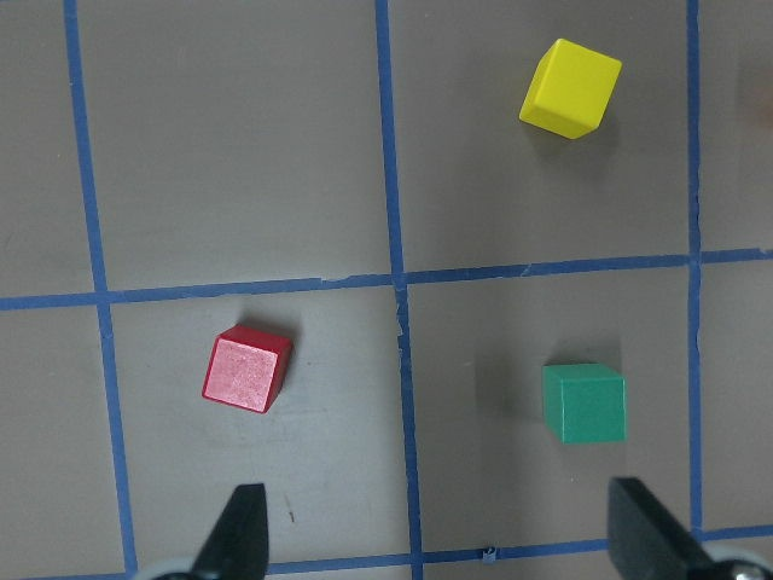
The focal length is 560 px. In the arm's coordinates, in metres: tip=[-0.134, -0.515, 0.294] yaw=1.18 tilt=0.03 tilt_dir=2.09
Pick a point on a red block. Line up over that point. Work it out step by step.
Red block: at (248, 363)
Where the gripper would land: (399, 330)
Error right in the image: about -0.112 m
Error up in the image: about -0.015 m
Image right, in the arm's axes = (cos(yaw), sin(yaw)) = (cos(1.18), sin(1.18)) = (0.381, 0.925)
Image up, in the arm's axes = (-sin(yaw), cos(yaw)) = (-0.925, 0.381)
Move = error right * image right + error up * image up = -0.112 * (0.381, 0.925) + (-0.015) * (-0.925, 0.381) = (-0.029, -0.109) m
Target = tip + move = (-0.134, -0.515) + (-0.029, -0.109) = (-0.163, -0.624) m
Length of the move = sqrt((-0.029)^2 + (-0.109)^2) = 0.113 m
Lined up before moving (within 0.02 m)? 0.113 >= 0.02, so no
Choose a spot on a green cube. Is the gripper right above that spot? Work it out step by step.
Green cube: at (583, 395)
Where the gripper would land: (399, 330)
Error right in the image: about 0.135 m
Error up in the image: about -0.043 m
Image right, in the arm's axes = (cos(yaw), sin(yaw)) = (cos(1.18), sin(1.18)) = (0.381, 0.925)
Image up, in the arm's axes = (-sin(yaw), cos(yaw)) = (-0.925, 0.381)
Move = error right * image right + error up * image up = 0.135 * (0.381, 0.925) + (-0.043) * (-0.925, 0.381) = (0.091, 0.108) m
Target = tip + move = (-0.134, -0.515) + (0.091, 0.108) = (-0.043, -0.407) m
Length of the move = sqrt(0.091^2 + 0.108^2) = 0.141 m
Lined up (within 0.02 m)? 0.141 >= 0.02, so no
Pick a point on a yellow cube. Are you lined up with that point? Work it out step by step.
Yellow cube: at (575, 77)
Where the gripper would land: (399, 330)
Error right in the image: about 0.123 m
Error up in the image: about 0.186 m
Image right, in the arm's axes = (cos(yaw), sin(yaw)) = (cos(1.18), sin(1.18)) = (0.381, 0.925)
Image up, in the arm's axes = (-sin(yaw), cos(yaw)) = (-0.925, 0.381)
Move = error right * image right + error up * image up = 0.123 * (0.381, 0.925) + 0.186 * (-0.925, 0.381) = (-0.125, 0.185) m
Target = tip + move = (-0.134, -0.515) + (-0.125, 0.185) = (-0.259, -0.330) m
Length of the move = sqrt((-0.125)^2 + 0.185^2) = 0.223 m
Lined up (within 0.02 m)? 0.223 >= 0.02, so no
